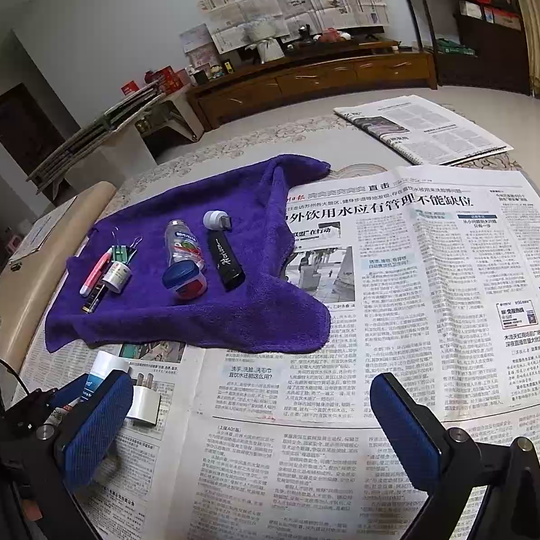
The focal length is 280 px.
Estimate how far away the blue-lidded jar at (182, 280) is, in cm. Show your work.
Physical size ≈ 3.4 cm
Edge pixels: (169, 289), (200, 271)
Size in the image = √((200 − 169)² + (289 − 271)²) = 36 px
Distance = focal length × physical size / size in the image = 280 × 3.4 / 36 = 26.4 cm
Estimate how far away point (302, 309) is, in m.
0.205
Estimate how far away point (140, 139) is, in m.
1.487
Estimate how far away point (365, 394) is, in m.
0.168
